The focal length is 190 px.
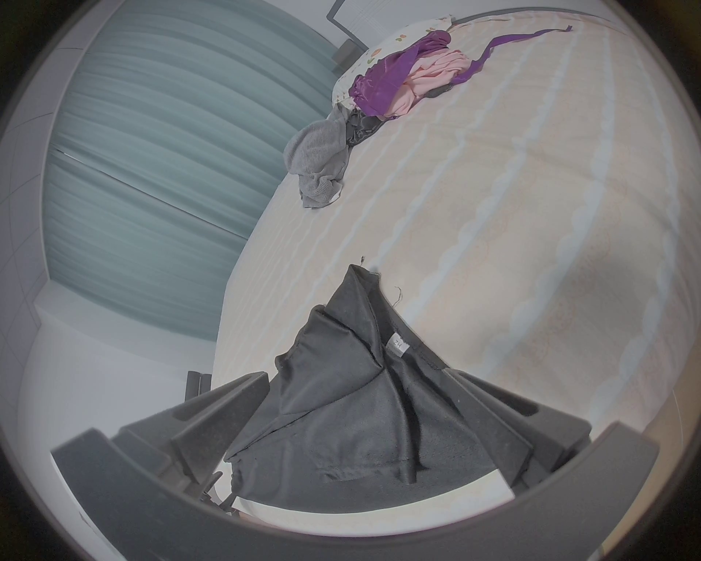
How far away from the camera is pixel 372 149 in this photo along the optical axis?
331 millimetres

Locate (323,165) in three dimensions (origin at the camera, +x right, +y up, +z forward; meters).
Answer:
(-0.057, 0.247, 0.364)

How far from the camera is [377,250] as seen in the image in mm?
226

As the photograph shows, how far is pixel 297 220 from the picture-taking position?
0.490m

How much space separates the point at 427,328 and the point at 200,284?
2157 millimetres

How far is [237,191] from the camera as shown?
4.093ft

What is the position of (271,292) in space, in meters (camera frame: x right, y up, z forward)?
(-0.193, -0.029, 0.446)

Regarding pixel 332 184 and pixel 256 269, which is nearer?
pixel 332 184

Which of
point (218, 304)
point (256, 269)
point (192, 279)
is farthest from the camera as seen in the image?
point (218, 304)

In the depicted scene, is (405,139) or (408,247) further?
(405,139)

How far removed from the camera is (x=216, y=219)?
1.304 meters

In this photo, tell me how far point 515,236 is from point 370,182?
9.36 inches

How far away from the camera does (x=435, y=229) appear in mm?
174

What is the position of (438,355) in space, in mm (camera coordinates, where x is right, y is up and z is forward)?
(70, -59, 135)

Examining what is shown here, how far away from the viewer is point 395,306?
0.597ft

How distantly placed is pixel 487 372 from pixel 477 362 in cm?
1.0

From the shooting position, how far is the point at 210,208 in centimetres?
122.6

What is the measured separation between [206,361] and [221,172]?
86.29 inches

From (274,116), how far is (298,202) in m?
1.089

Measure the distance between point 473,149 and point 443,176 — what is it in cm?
4.8

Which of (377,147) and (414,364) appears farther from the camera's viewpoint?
(377,147)

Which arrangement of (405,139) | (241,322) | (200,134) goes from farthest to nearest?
(200,134)
(241,322)
(405,139)

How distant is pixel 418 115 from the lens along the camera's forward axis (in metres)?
0.257
